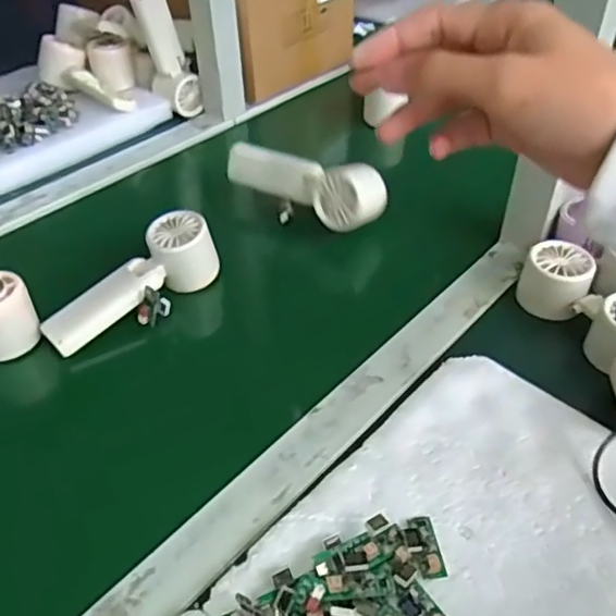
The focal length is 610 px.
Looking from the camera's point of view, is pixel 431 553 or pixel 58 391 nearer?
pixel 431 553

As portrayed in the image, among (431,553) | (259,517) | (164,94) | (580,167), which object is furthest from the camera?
(164,94)

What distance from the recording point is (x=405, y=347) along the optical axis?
502mm

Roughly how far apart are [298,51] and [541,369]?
575 millimetres

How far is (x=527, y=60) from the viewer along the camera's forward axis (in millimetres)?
262

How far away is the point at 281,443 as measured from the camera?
436 mm

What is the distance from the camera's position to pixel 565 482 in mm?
397

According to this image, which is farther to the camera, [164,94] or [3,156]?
[164,94]

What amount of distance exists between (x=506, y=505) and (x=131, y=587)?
9.21 inches

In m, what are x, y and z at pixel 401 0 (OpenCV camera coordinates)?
(0.161, -0.533, 1.062)

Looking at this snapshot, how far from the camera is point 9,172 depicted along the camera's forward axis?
2.225ft

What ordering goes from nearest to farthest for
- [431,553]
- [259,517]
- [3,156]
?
[431,553]
[259,517]
[3,156]

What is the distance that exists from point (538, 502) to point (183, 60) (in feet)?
2.161

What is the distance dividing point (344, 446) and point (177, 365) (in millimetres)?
254

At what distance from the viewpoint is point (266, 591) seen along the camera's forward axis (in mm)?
341

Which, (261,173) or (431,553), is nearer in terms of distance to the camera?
(431,553)

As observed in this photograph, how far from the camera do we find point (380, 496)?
0.392 metres

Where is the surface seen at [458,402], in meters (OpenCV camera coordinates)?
(0.110, 0.069, 0.448)

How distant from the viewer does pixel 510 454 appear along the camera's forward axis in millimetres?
415

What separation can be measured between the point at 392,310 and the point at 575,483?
27.1cm

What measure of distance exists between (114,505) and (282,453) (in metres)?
0.226

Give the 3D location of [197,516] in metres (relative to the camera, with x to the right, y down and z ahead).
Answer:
(-0.071, 0.135, 0.396)

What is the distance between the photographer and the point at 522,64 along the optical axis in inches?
10.33
